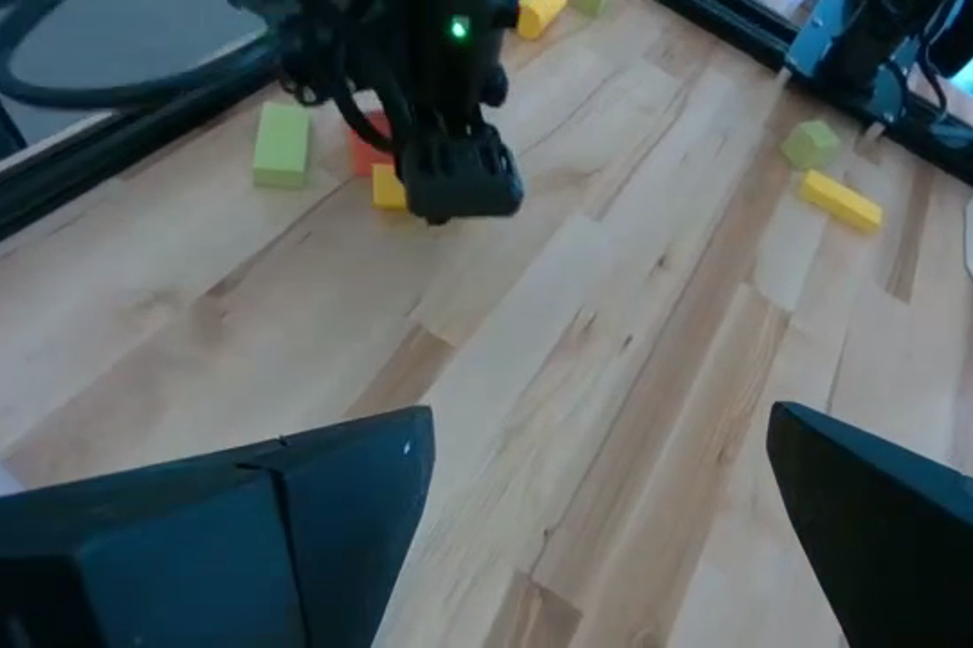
the green block at (281, 135) width (real)	3.0cm.
deeper of the red block at (361, 164) and the yellow block at (854, 209)	The yellow block.
